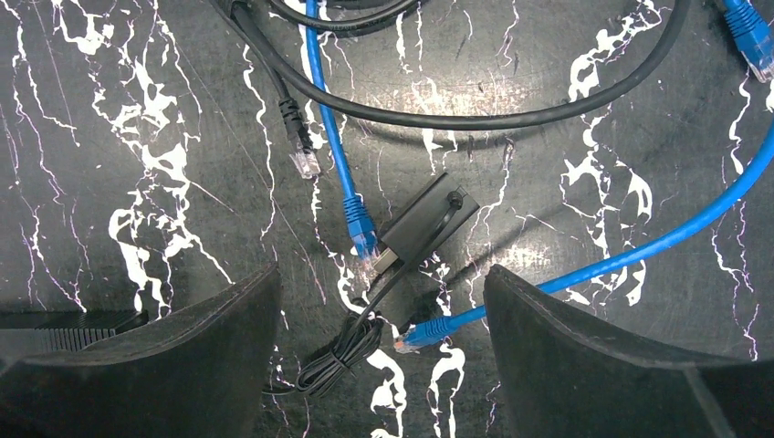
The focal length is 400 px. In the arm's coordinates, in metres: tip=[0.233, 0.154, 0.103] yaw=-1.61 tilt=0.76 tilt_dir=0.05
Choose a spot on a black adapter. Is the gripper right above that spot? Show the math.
Black adapter: pixel (407, 230)
Going straight down, the gripper lands at: (379, 244)
Gap right in the picture ≈ 0.014 m
Gap up in the picture ≈ 0.008 m
Picture right, in the arm's axes = (cos(yaw), sin(yaw)) = (cos(-1.61), sin(-1.61)) = (-0.039, -0.999)
Picture up, in the arm's axes = (-sin(yaw), cos(yaw)) = (0.999, -0.039)
Move = gap right × picture right + gap up × picture up = 0.014 × (-0.039, -0.999) + 0.008 × (0.999, -0.039) = (0.007, -0.014) m
New position = tip + move = (0.233, 0.154) + (0.007, -0.014) = (0.240, 0.140) m
Distance to move = √(0.007² + (-0.014)²) = 0.016 m
Lined up (within 0.02 m)? 0.016 < 0.02, so yes
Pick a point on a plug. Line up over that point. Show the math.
Plug: pixel (305, 159)
Going straight down, the gripper lands at: (379, 244)
Gap right in the picture ≈ -0.044 m
Gap up in the picture ≈ 0.044 m
Picture right, in the arm's axes = (cos(yaw), sin(yaw)) = (cos(-1.61), sin(-1.61)) = (-0.039, -0.999)
Picture up, in the arm's axes = (-sin(yaw), cos(yaw)) = (0.999, -0.039)
Move = gap right × picture right + gap up × picture up = -0.044 × (-0.039, -0.999) + 0.044 × (0.999, -0.039) = (0.046, 0.042) m
New position = tip + move = (0.233, 0.154) + (0.046, 0.042) = (0.279, 0.196) m
Distance to move = √(0.046² + 0.042²) = 0.062 m
Lined up to begin with (within 0.02 m)? 0.062 ≥ 0.02, so no
